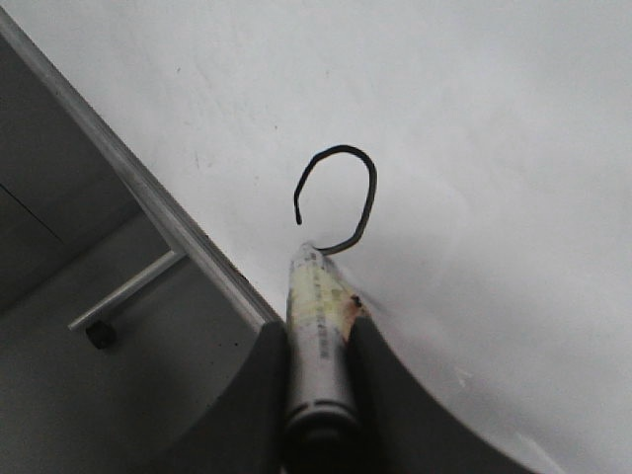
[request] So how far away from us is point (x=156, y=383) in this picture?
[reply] 112.4 cm, roughly.
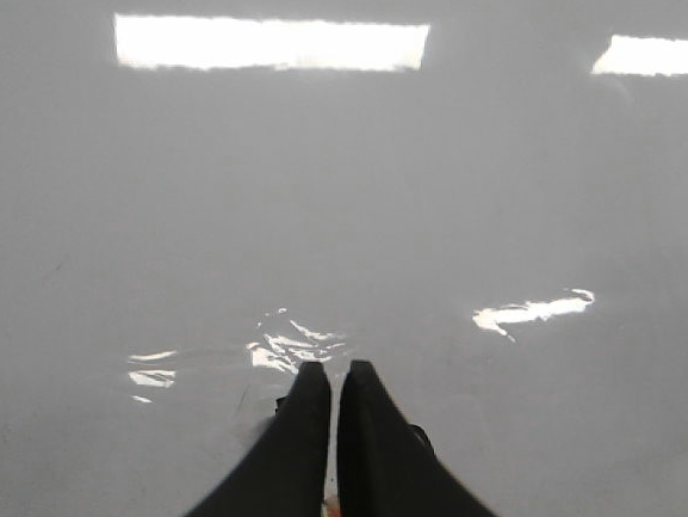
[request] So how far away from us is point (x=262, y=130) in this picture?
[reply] 31.1 cm, roughly.
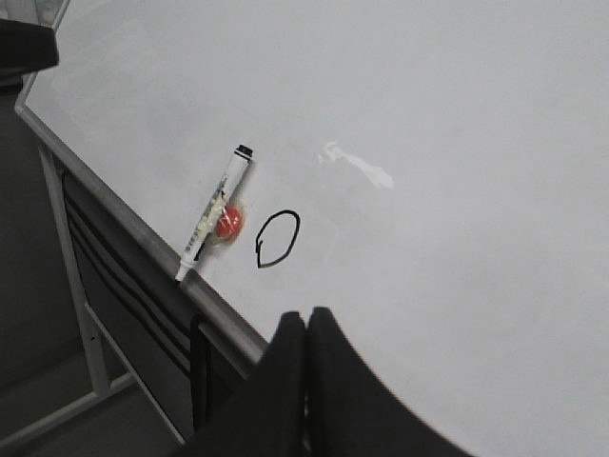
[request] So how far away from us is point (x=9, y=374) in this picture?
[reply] 113.6 cm, roughly.
